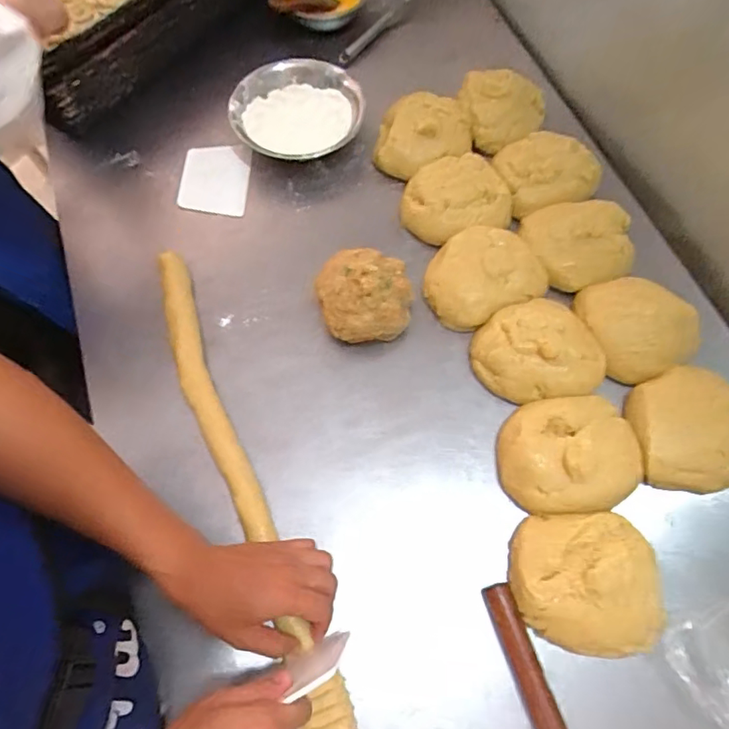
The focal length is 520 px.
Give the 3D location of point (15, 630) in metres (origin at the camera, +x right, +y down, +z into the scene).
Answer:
(-0.215, 0.164, 0.319)

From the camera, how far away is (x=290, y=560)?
1.595 feet

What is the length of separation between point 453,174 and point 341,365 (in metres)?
0.298

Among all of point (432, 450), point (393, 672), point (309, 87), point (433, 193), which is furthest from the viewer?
point (309, 87)

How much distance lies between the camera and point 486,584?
543 millimetres

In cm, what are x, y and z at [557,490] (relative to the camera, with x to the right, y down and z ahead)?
(20.1, 13.1, 53.8)

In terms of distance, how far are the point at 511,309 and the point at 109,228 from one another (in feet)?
1.953

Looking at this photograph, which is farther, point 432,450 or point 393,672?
point 432,450

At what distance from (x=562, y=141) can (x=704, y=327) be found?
1.008 ft

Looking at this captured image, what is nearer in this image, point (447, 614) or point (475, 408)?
point (447, 614)

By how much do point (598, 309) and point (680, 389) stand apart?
0.125m

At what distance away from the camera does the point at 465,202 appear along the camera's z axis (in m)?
0.682

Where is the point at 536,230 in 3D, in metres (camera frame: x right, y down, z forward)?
(0.224, -0.175, 0.672)

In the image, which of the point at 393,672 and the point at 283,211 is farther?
the point at 283,211

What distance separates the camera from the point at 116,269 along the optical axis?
2.560 ft

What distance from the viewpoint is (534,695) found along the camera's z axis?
1.627 ft

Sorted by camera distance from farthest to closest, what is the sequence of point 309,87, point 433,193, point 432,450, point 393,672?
point 309,87 > point 433,193 > point 432,450 > point 393,672

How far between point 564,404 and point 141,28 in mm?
763

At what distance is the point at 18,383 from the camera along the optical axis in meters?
0.389

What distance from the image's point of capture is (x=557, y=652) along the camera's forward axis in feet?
1.682

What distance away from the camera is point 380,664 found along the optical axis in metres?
0.520

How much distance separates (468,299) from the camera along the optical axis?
641 mm

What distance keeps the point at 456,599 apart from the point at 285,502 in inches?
8.29
